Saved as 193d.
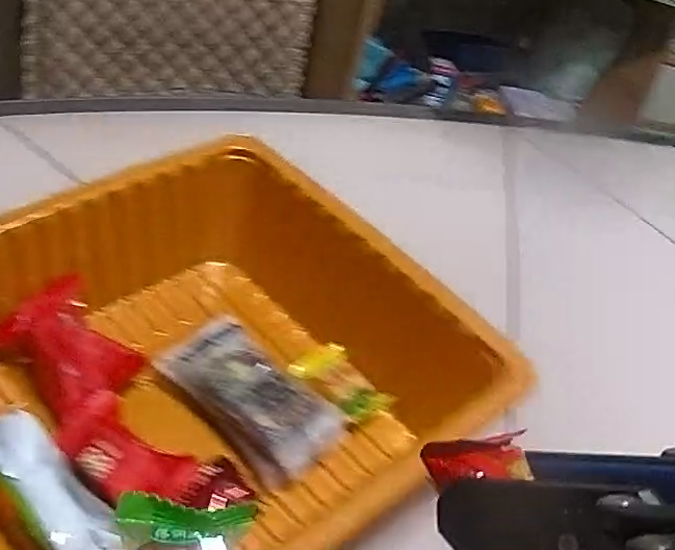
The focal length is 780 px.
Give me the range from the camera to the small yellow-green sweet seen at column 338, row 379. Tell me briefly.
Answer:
It's about 15.3 in away.
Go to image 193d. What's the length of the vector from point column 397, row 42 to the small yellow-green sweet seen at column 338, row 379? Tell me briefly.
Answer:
I get 42.9 in.
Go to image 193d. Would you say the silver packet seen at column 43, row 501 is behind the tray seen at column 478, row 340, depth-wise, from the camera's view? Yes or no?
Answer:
No
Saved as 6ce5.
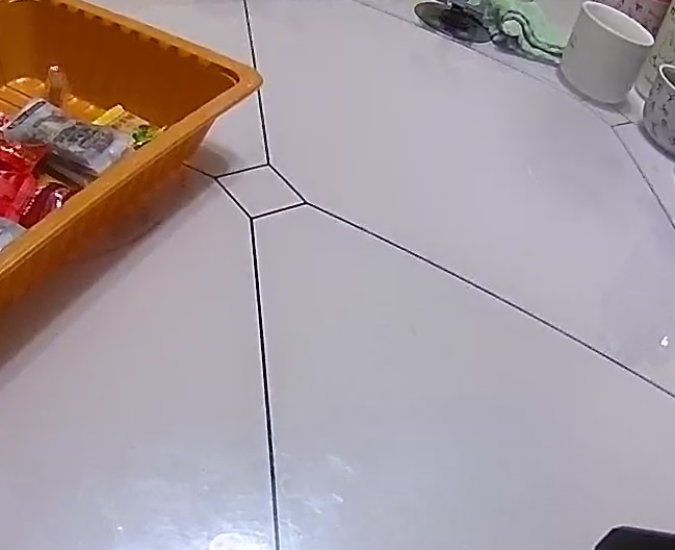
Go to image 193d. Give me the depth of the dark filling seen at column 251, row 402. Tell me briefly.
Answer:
The camera is 13.7 in from the dark filling seen at column 251, row 402.
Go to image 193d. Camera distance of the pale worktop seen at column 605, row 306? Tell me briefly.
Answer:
That's 20.9 in.
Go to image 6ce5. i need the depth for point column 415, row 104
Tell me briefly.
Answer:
Roughly 26.1 in from the viewpoint.
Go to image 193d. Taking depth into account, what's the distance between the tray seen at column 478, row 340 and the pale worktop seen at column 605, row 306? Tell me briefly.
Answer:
Roughly 8.3 in in a straight line.
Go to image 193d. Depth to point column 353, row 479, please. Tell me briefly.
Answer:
That's 14.0 in.
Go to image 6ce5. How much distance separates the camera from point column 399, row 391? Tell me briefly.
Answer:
The depth is 16.7 in.
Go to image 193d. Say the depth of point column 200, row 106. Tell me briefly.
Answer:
It's roughly 23.1 in from the lens.
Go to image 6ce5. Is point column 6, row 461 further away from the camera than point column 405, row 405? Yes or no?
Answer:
No
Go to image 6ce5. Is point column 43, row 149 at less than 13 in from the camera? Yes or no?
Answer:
No
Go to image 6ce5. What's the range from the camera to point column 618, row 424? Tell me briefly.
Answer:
18.0 in or so.
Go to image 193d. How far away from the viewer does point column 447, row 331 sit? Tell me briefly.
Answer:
14.6 in from the camera.
